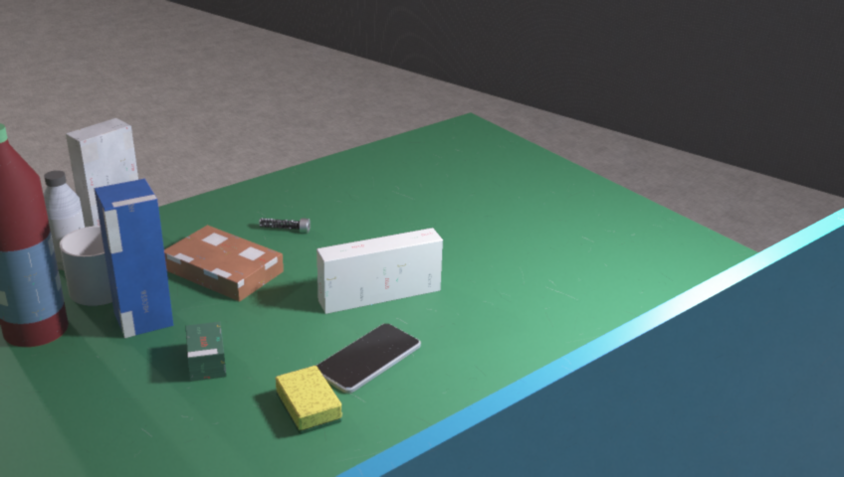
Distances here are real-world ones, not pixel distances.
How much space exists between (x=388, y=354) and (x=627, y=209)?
0.61 meters

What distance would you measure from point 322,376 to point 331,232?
395mm

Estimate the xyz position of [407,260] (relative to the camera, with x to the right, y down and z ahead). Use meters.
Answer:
(-0.021, 0.033, 1.420)

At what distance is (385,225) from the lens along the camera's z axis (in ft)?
5.39

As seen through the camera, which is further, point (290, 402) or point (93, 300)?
point (93, 300)

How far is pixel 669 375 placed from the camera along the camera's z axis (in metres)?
0.97

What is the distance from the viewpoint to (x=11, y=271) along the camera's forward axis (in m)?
1.26

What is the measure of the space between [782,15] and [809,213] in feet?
2.13

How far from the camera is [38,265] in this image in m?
1.27

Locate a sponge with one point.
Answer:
(308, 399)

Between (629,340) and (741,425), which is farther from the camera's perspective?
(741,425)

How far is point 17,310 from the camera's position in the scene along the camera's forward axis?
1.29 metres

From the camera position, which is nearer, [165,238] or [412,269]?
[412,269]

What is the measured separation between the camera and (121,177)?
155.6cm

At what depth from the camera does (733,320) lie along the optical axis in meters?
1.01

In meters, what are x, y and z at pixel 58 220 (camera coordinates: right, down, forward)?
(-0.551, -0.028, 1.447)

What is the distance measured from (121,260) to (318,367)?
0.990 feet

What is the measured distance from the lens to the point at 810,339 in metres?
1.17
